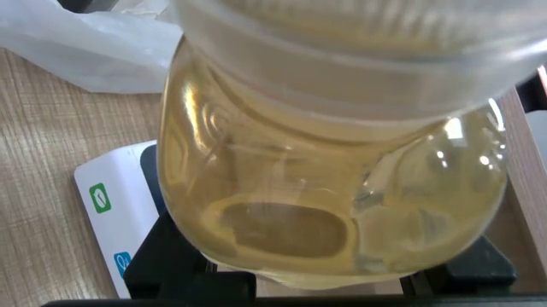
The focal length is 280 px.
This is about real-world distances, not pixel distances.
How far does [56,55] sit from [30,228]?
10.0 cm

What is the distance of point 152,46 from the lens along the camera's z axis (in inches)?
6.91

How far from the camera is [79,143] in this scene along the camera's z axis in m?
0.19

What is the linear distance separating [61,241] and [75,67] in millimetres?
106

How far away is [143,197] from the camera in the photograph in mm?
156

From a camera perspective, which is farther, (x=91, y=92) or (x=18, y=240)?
(x=91, y=92)

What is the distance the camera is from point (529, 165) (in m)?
0.24

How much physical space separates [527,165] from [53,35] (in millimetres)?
361

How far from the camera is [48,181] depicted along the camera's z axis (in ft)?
0.55

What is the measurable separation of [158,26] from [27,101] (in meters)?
0.09

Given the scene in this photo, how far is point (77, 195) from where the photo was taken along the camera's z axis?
0.18 metres

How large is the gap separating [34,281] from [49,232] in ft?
0.09

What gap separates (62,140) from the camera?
17.9 centimetres

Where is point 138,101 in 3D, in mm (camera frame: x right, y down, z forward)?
(-112, -44, 230)

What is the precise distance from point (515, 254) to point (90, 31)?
381 mm

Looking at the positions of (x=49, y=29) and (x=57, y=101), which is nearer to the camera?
(x=49, y=29)

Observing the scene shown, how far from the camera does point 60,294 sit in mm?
158

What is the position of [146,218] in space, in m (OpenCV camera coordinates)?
(-0.071, 0.037, 0.156)

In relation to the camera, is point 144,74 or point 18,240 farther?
point 144,74

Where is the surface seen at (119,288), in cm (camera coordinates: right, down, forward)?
(-9.5, 8.3, 17.1)

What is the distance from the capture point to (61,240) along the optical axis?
16.4 centimetres
